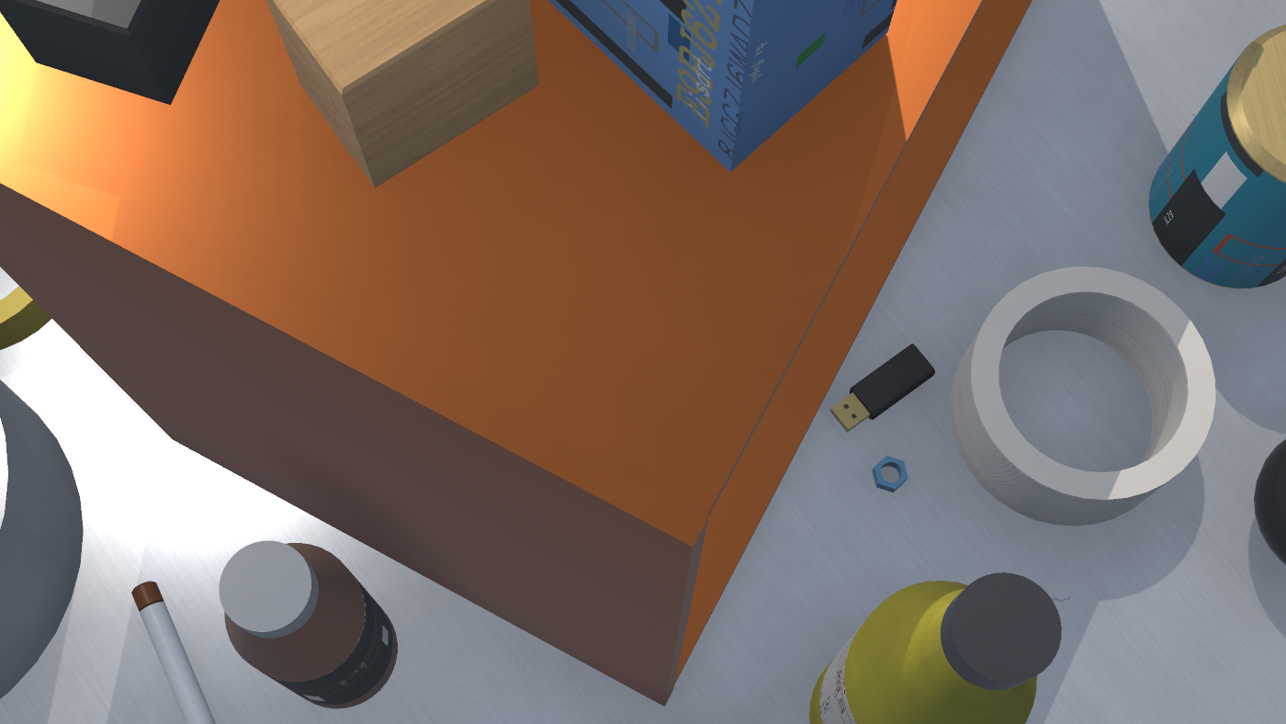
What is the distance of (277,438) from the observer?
0.543 metres

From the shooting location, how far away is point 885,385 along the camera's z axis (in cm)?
70.4

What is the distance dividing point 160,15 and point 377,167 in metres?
0.060

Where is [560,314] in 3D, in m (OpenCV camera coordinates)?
(-0.019, -0.011, 0.385)

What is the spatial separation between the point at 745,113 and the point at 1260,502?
0.387 metres

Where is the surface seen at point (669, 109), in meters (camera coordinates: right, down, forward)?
(0.006, -0.061, 0.398)

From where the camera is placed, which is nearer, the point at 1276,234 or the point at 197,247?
the point at 197,247

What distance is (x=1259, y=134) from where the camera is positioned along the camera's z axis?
2.070 feet

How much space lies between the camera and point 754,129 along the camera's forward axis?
384mm

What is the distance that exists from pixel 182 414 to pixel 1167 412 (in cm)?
39.6

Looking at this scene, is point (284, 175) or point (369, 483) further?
point (369, 483)

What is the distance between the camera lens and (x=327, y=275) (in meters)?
0.388

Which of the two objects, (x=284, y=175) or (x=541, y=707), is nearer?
(x=284, y=175)

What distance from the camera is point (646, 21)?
14.58 inches

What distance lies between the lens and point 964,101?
74.8cm

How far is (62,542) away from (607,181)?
1.209ft

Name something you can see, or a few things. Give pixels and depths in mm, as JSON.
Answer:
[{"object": "bottle", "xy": [943, 656], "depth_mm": 470}, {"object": "plug", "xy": [884, 388], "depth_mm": 704}]

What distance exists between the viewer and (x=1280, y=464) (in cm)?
65.7
